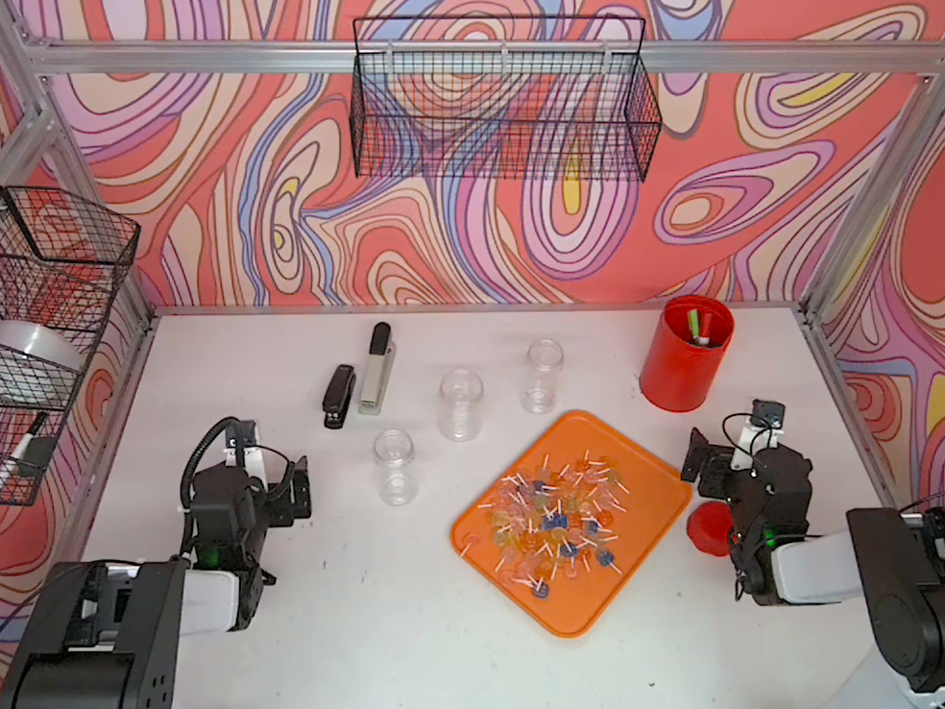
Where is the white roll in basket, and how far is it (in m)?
(9, 359), 0.711 m
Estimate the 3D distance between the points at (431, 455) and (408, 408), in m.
0.081
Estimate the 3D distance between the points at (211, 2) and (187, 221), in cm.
35.0
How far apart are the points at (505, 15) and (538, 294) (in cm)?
48.1
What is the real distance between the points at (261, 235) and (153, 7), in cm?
36.3
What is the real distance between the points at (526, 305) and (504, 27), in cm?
48.0
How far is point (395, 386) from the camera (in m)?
1.128
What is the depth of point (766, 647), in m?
0.861
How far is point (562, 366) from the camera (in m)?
1.021
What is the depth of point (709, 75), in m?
0.959
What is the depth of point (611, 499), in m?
0.982
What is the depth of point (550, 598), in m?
0.897
